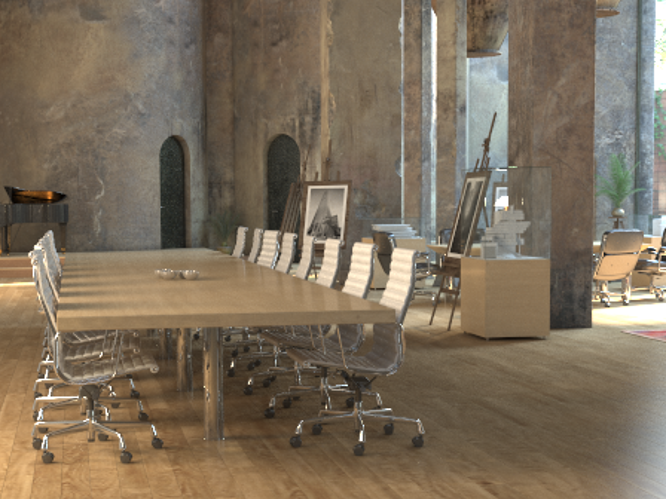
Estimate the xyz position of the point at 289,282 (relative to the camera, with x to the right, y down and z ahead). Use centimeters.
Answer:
(-28, 21, 830)

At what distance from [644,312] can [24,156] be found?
14347 mm

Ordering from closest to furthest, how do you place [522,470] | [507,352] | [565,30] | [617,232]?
1. [522,470]
2. [507,352]
3. [565,30]
4. [617,232]

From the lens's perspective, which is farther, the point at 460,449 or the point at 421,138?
the point at 421,138

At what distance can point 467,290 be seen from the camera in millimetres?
12362

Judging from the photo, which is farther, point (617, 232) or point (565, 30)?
point (617, 232)

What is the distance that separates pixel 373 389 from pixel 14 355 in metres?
3.58

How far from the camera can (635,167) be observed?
19.9 metres

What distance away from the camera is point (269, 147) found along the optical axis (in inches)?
1062

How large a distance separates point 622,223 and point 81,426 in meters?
13.9

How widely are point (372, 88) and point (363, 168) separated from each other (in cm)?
118

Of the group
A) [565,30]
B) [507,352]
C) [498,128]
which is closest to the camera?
[507,352]

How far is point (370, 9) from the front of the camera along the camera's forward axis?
19587 mm

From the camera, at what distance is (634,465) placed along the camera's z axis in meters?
6.37

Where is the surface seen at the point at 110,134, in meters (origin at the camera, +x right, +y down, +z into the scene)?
(-4.32, -2.25, 25.28)

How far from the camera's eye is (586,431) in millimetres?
7293

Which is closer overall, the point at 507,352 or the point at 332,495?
the point at 332,495

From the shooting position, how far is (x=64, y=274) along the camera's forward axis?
960 cm

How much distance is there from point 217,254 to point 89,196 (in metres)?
13.0

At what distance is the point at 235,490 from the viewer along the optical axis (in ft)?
18.9

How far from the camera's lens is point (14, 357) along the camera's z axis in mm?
10760

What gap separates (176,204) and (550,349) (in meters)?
16.2

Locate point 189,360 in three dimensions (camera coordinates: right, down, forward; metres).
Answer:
(-0.97, 0.75, 8.80)
